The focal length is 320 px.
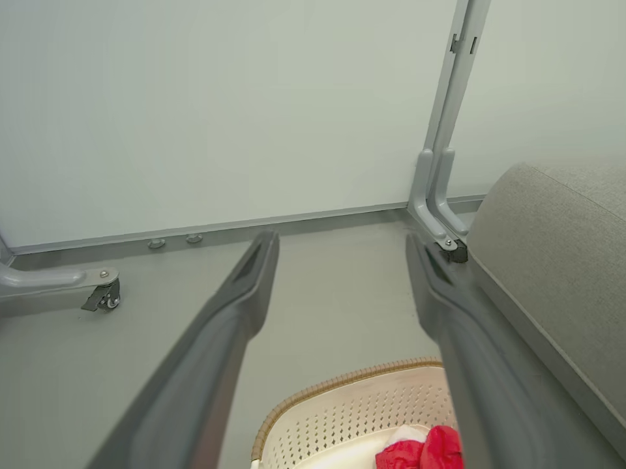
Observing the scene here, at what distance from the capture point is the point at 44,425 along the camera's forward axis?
48.3 centimetres

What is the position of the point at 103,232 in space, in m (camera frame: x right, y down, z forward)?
(-0.448, -0.004, 0.700)

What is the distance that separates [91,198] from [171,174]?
0.16 m

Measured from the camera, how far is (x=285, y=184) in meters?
0.75

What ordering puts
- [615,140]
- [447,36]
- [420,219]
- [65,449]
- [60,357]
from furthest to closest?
1. [615,140]
2. [420,219]
3. [447,36]
4. [60,357]
5. [65,449]

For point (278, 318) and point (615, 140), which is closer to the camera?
point (278, 318)

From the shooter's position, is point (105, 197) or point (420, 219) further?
point (420, 219)

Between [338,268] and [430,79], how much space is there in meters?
0.48

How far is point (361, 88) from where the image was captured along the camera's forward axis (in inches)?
25.88

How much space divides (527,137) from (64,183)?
111.3 cm

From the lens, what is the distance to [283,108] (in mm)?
641

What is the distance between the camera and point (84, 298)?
2.112 ft

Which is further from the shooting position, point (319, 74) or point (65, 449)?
point (319, 74)

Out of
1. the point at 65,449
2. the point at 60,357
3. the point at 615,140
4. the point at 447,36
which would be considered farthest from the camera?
the point at 615,140

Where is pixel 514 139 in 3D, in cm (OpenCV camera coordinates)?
(56.0, -26.3, 83.4)

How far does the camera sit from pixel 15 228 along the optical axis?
64.5 centimetres

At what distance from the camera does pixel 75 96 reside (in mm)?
538

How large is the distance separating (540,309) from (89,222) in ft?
2.85

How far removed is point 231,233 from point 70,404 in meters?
0.47

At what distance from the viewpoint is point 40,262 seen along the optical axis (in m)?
0.73

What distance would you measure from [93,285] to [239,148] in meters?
0.38

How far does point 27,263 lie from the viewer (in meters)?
0.70

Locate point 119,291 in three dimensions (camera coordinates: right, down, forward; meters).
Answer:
(-0.383, 0.113, 0.650)
